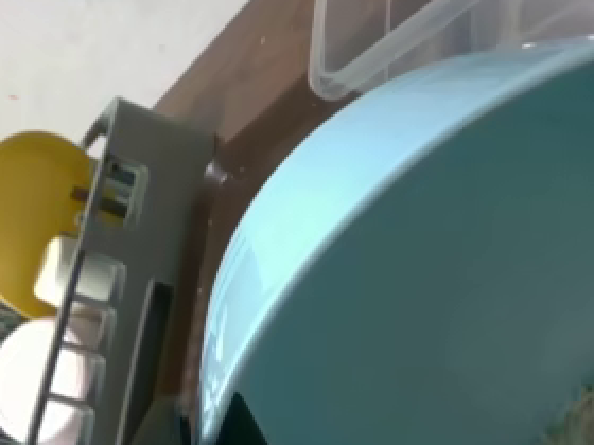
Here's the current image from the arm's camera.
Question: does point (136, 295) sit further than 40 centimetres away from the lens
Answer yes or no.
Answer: Yes

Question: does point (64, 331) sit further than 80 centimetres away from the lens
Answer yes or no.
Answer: No

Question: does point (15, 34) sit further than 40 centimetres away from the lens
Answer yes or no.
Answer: Yes

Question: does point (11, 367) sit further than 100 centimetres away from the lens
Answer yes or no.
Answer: No

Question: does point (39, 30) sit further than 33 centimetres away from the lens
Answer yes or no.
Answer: Yes

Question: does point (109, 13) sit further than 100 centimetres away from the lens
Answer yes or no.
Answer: No

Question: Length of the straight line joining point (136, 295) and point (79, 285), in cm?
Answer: Roughly 4.7 centimetres

